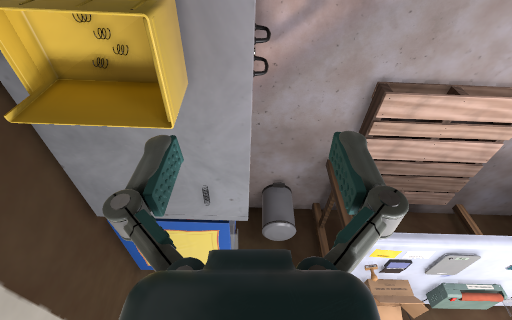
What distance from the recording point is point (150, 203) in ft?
0.313

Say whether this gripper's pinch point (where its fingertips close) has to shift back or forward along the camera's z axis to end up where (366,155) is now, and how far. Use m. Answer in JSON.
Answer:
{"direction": "back", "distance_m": 0.018}

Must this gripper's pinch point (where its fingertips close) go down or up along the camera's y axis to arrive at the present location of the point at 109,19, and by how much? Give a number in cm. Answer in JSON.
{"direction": "up", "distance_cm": 20.1}

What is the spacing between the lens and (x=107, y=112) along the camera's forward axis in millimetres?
385

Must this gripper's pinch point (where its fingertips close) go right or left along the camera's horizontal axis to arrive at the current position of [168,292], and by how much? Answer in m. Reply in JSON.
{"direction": "left", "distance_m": 0.018}

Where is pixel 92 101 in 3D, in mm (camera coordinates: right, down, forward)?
(-258, -92, 403)

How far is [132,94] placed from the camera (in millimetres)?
421

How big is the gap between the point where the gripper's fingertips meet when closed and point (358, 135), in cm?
4.6

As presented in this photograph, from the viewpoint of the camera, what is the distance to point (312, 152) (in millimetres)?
1797

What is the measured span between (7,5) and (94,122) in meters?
0.150

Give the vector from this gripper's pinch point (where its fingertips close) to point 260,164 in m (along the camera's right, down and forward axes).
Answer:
(0.034, 0.040, 1.767)

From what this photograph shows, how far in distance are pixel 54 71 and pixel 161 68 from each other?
0.868 ft

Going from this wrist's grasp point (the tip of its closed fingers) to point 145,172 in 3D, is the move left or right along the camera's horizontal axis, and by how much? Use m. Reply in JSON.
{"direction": "left", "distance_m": 0.042}

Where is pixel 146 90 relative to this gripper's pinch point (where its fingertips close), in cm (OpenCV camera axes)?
(-18.5, -11.0, 31.1)

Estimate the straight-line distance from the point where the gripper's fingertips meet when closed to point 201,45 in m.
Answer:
0.348

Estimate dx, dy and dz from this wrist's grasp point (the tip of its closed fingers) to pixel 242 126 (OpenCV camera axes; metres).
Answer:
(-0.027, -0.061, 0.400)

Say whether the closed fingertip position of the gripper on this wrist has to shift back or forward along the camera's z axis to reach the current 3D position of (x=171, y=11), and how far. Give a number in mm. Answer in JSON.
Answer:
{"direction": "forward", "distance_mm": 225}

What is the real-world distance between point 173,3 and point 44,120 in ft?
0.814

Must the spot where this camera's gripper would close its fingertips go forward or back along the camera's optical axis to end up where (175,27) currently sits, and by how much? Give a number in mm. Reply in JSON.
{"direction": "forward", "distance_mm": 245}

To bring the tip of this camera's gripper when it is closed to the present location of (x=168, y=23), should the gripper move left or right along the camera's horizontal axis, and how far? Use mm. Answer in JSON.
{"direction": "left", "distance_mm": 114}
